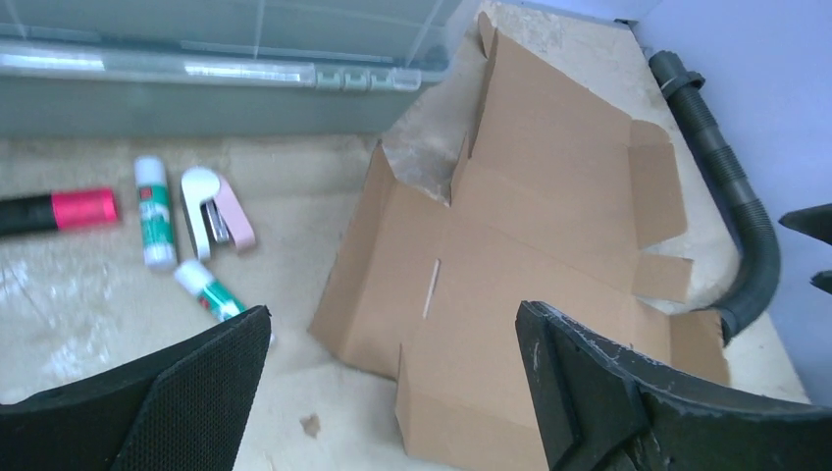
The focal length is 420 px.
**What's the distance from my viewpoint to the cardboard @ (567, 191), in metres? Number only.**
0.527

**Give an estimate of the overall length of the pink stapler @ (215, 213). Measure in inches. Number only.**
2.3

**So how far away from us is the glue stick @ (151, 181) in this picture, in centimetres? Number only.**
30.3

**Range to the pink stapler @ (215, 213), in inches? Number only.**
12.3

